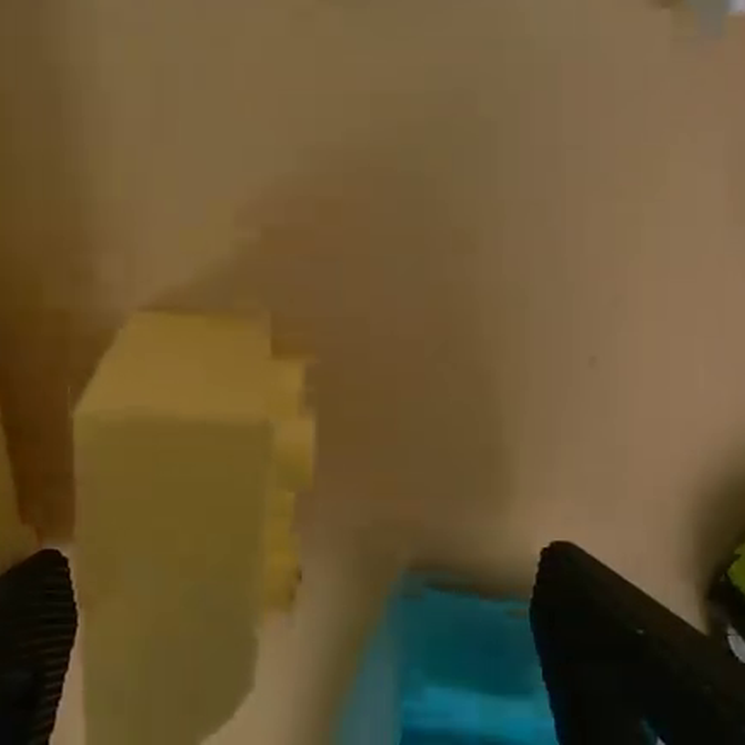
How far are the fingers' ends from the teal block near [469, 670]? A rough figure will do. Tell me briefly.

29mm.

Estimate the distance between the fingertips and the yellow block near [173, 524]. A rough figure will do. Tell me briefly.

I'd put it at 31mm.

